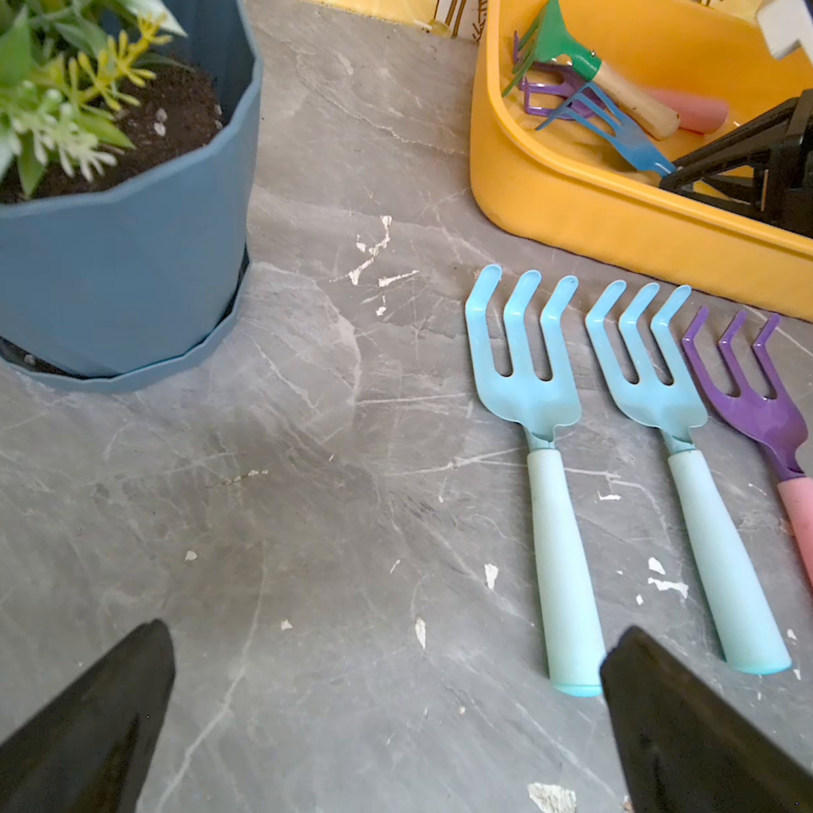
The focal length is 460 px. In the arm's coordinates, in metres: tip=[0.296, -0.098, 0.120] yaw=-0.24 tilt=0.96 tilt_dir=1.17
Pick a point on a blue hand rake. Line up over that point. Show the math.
Blue hand rake: at (541, 404)
Spot straight below the gripper: (321, 647)
Offset right in the picture ≈ 0.120 m
Offset up in the picture ≈ 0.115 m
Picture right, in the arm's axes = (cos(yaw), sin(yaw)) = (cos(-0.24), sin(-0.24)) = (0.971, -0.238)
Picture up, in the arm's axes = (-sin(yaw), cos(yaw)) = (0.238, 0.971)
Move = offset right · picture right + offset up · picture up = 0.120 · (0.971, -0.238) + 0.115 · (0.238, 0.971) = (0.144, 0.083) m
Target = tip + move = (0.296, -0.098) + (0.144, 0.083) = (0.440, -0.015) m
Distance to move = √(0.144² + 0.083²) = 0.166 m
Lined up to begin with (within 0.02 m)? 0.166 ≥ 0.02, so no
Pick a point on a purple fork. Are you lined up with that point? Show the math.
Purple fork: at (767, 418)
Spot straight below the gripper: (321, 647)
Offset right in the picture ≈ 0.280 m
Offset up in the picture ≈ 0.120 m
Picture right, in the arm's axes = (cos(yaw), sin(yaw)) = (cos(-0.24), sin(-0.24)) = (0.971, -0.238)
Picture up, in the arm's axes = (-sin(yaw), cos(yaw)) = (0.238, 0.971)
Move = offset right · picture right + offset up · picture up = 0.280 · (0.971, -0.238) + 0.120 · (0.238, 0.971) = (0.300, 0.050) m
Target = tip + move = (0.296, -0.098) + (0.300, 0.050) = (0.596, -0.048) m
Distance to move = √(0.300² + 0.050²) = 0.304 m
Lined up (within 0.02 m)? 0.304 ≥ 0.02, so no
